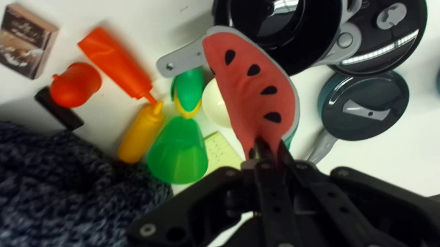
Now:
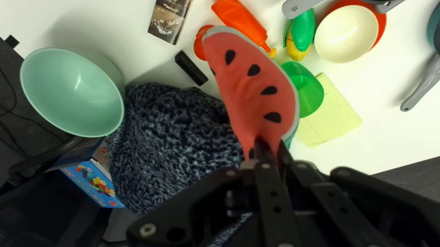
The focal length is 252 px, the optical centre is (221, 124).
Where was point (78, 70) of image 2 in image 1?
out of view
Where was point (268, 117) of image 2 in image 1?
moved
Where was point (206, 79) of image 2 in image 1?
[81, 123]
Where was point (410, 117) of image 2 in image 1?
hidden
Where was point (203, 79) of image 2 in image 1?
[75, 123]
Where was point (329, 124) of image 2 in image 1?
hidden
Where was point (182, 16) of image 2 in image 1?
[41, 48]
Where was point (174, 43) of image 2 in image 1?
[32, 77]
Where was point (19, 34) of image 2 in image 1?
out of view
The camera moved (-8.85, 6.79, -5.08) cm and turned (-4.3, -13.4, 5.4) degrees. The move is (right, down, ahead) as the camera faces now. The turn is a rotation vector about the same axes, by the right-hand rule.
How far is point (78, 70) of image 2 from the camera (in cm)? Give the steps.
In image 1: out of view, so can't triangulate
Depth by eye ≈ 45.0 cm
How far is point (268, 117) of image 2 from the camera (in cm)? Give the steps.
In image 1: it moved, so can't triangulate
Depth by eye ≈ 16.9 cm
